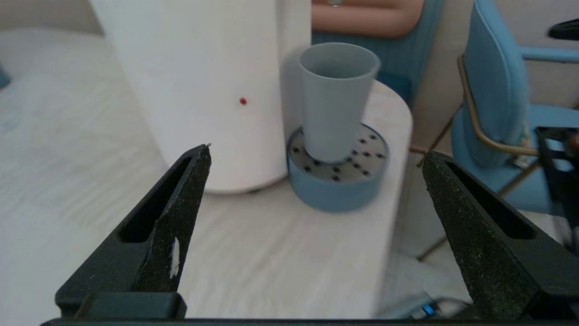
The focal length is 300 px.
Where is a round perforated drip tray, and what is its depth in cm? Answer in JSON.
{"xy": [337, 174], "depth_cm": 33.1}
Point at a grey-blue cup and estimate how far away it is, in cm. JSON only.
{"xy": [335, 100], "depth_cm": 27.9}
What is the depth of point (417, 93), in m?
1.118
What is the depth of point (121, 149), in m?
0.457
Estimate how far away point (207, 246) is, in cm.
32.4
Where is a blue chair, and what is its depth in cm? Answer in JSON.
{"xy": [493, 99], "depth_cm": 63.7}
